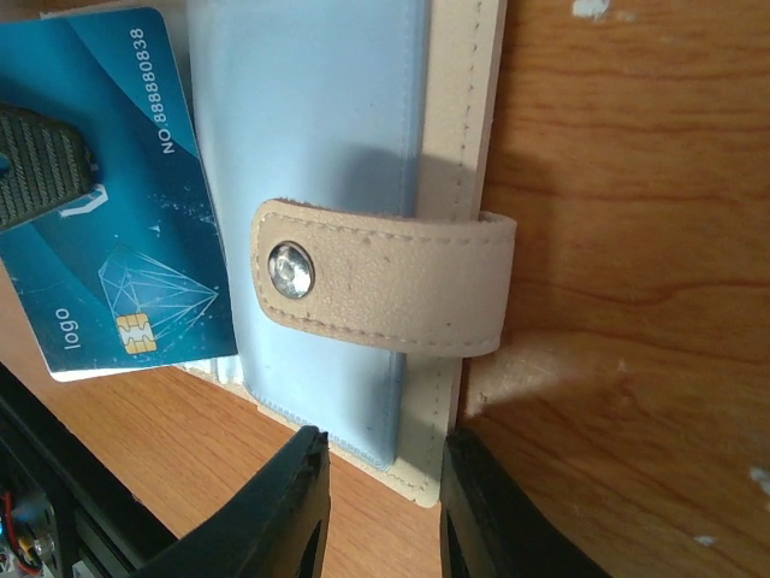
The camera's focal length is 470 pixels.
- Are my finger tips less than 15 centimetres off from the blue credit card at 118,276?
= yep
